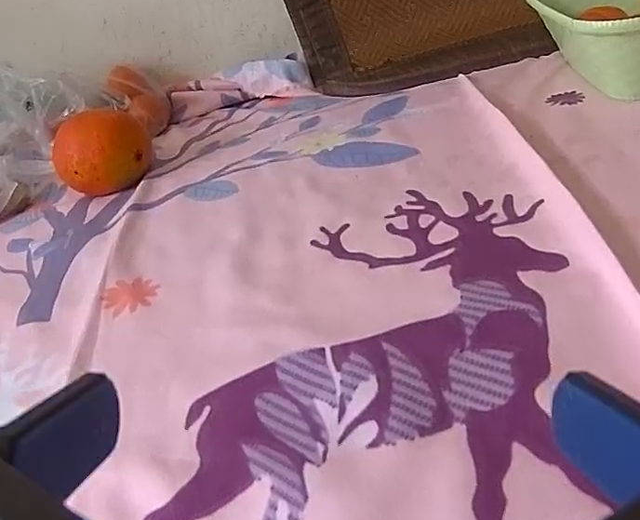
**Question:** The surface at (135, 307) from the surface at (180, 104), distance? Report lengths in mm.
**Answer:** 319 mm

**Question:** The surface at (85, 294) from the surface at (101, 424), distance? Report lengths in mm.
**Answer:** 238 mm

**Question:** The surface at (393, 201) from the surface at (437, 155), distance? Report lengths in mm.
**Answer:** 51 mm

